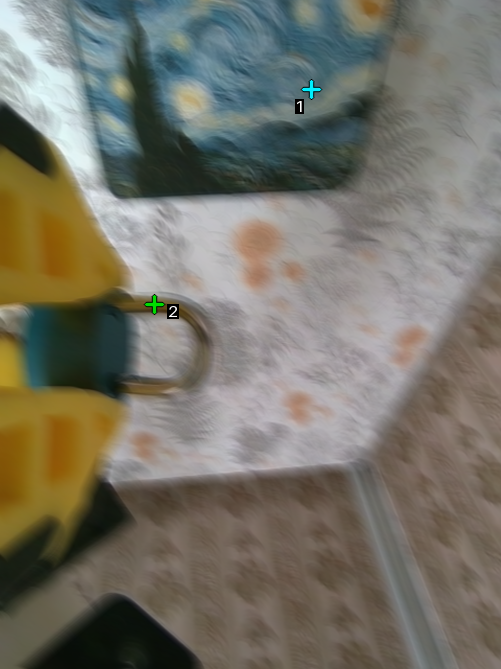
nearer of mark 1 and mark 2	mark 2
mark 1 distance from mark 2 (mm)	218
